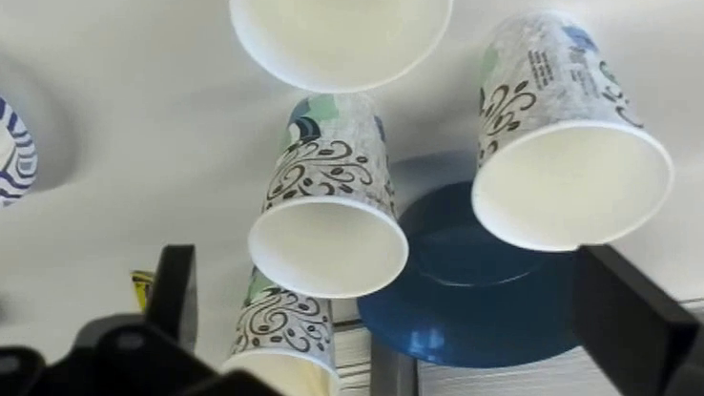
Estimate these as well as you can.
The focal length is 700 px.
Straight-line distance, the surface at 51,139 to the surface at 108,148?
4.3cm
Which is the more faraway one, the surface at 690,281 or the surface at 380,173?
the surface at 690,281
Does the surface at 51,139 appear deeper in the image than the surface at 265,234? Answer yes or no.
yes
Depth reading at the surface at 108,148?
51.3cm
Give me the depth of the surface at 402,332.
54.5cm
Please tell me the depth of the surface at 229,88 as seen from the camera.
46.8cm
